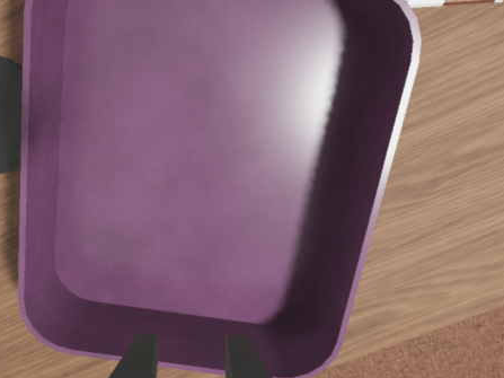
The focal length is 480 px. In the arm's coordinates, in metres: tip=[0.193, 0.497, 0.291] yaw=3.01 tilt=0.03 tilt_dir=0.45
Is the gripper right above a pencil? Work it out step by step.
Pencil: at (445, 2)
Going straight down, the gripper lands at: (202, 147)
Offset right in the picture ≈ 0.171 m
Offset up in the picture ≈ 0.109 m
Picture right, in the arm's axes = (cos(yaw), sin(yaw)) = (cos(3.01), sin(3.01)) = (-0.991, 0.131)
Picture up, in the arm's axes = (-sin(yaw), cos(yaw)) = (-0.131, -0.991)
Move = offset right × picture right + offset up × picture up = 0.171 × (-0.991, 0.131) + 0.109 × (-0.131, -0.991) = (-0.184, -0.086) m
Goal = tip + move = (0.193, 0.497) + (-0.184, -0.086) = (0.009, 0.411) m
Distance to move = √((-0.184)² + (-0.086)²) = 0.203 m
Lined up (within 0.02 m)? 0.203 ≥ 0.02, so no
